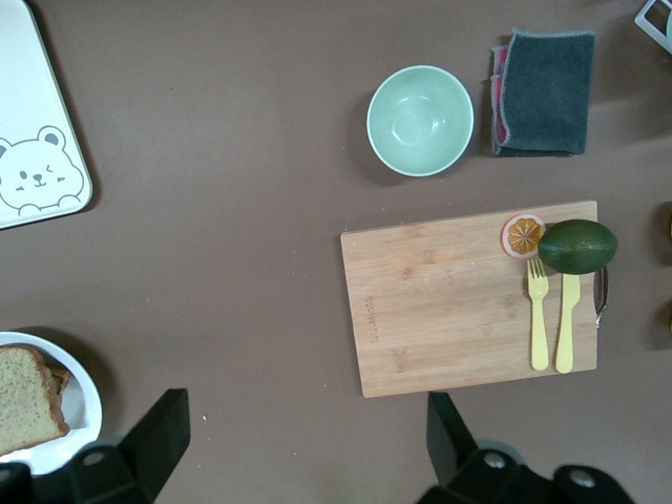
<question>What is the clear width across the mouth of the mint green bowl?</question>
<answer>11 cm</answer>
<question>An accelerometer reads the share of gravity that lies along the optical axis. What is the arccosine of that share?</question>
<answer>12 degrees</answer>
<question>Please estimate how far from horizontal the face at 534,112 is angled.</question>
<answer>14 degrees</answer>
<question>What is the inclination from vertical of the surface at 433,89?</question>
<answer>40 degrees</answer>
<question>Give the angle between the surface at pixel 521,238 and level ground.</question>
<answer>3 degrees</answer>
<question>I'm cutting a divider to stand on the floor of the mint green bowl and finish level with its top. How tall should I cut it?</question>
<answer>4 cm</answer>
